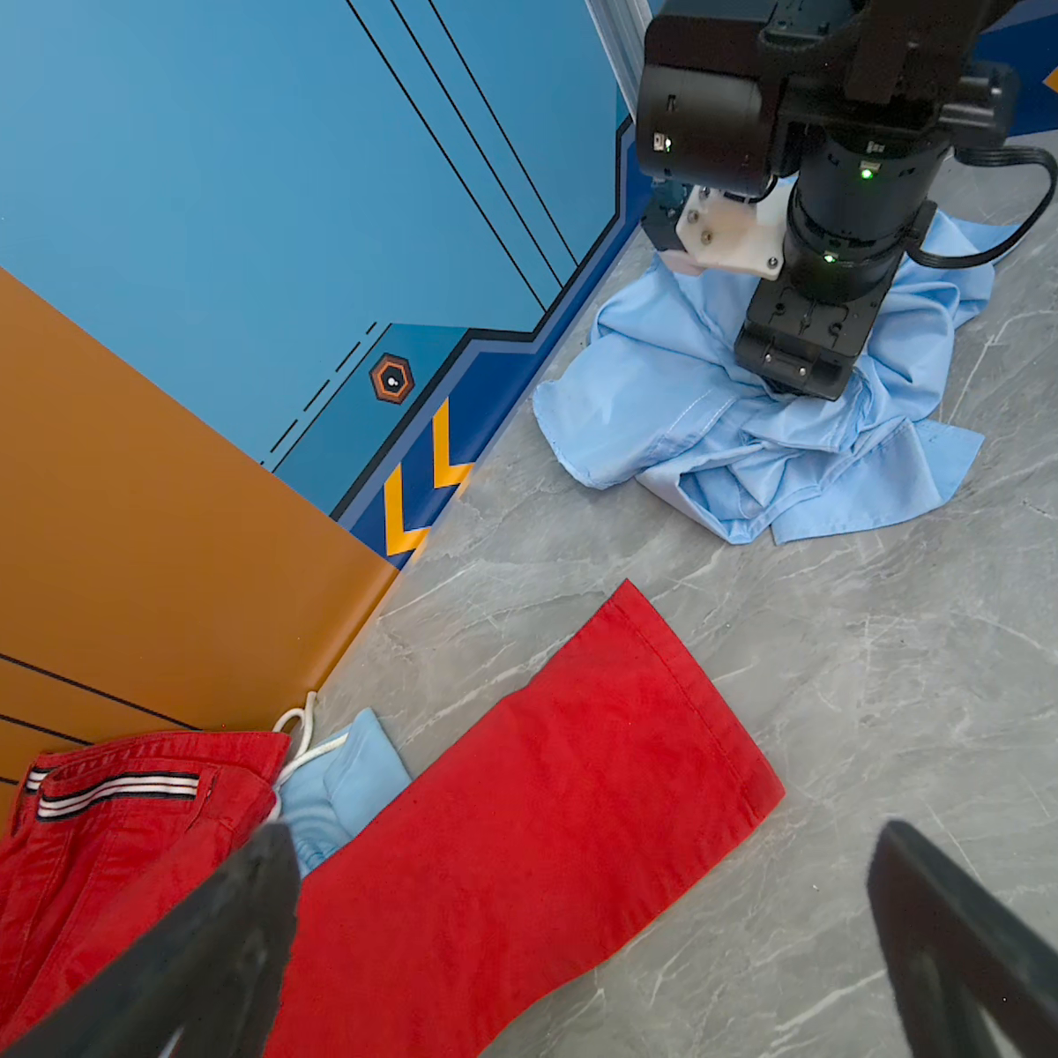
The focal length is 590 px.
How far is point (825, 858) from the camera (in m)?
0.30
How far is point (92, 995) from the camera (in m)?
0.06
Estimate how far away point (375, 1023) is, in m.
0.31
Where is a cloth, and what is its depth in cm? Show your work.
Position in the image: (605, 784)
Endpoints: (413, 781), (588, 970)
Span in pixels = √((588 - 413)² + (970 - 781)²) = 258 px
Real span ≈ 15.0 cm
Depth = focal length × real span / span in pixels = 590 × 15.0 / 258 = 34.3 cm
